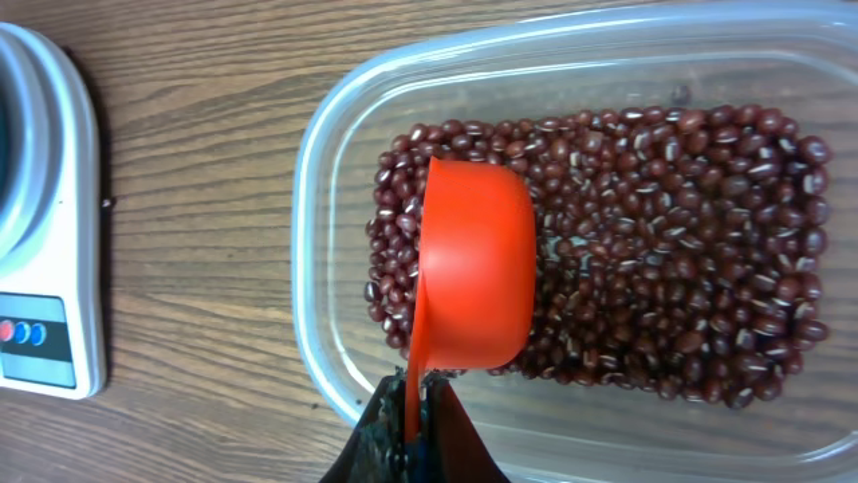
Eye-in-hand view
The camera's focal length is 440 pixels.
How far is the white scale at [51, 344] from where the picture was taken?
0.250 m
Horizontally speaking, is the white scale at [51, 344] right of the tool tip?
No
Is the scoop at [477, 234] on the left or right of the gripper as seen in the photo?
Right
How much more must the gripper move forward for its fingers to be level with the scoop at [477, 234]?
0.029 m
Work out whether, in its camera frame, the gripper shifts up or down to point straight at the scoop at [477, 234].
Up
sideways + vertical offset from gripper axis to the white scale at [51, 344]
Left: 0.218 m; down: 0.088 m
